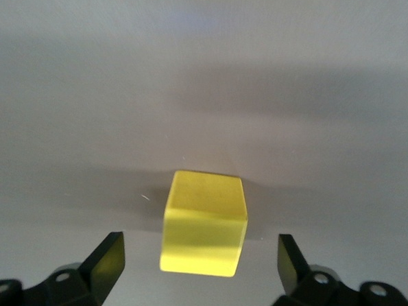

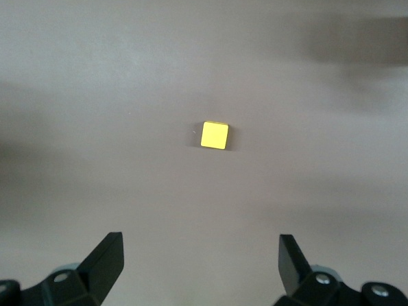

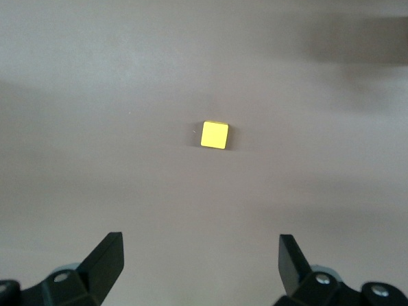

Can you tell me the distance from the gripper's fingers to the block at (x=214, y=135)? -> 0.383 m
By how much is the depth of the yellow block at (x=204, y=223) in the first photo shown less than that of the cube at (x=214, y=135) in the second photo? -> 0.384 m
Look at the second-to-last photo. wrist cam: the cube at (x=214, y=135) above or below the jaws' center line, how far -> 0.034 m up
